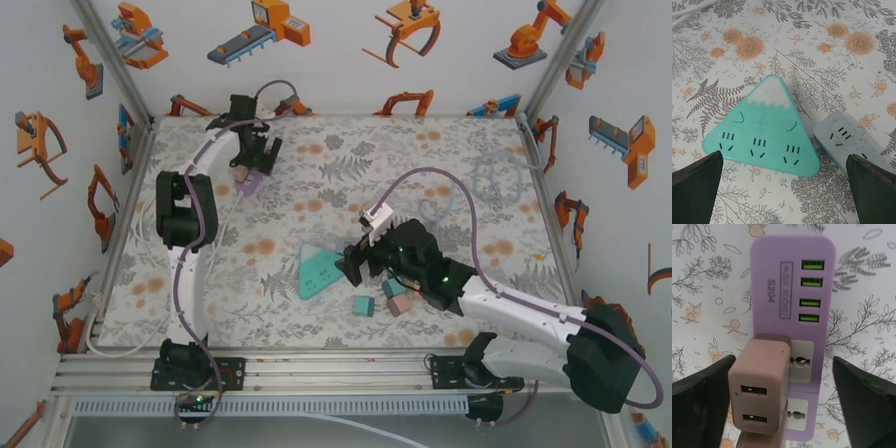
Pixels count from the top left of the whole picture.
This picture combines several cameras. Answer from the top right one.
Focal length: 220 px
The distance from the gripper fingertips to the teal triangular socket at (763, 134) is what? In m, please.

0.117 metres

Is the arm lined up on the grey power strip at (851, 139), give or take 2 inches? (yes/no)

no

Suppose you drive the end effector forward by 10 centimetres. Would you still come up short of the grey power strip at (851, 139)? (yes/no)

no

